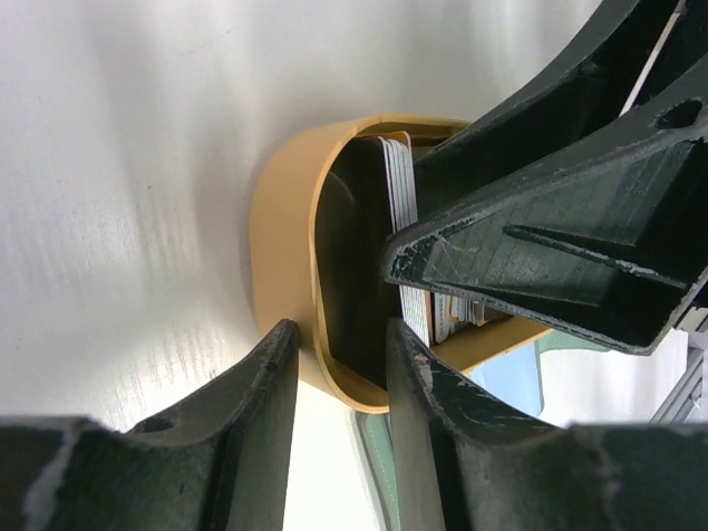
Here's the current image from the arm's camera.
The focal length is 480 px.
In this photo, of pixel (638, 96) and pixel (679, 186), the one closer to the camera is pixel (679, 186).
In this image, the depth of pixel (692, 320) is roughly 0.141 m.
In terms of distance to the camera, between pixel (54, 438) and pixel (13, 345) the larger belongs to pixel (13, 345).
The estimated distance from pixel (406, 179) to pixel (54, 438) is 0.134 m.
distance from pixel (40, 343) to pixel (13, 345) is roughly 0.006 m
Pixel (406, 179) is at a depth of 0.154 m.
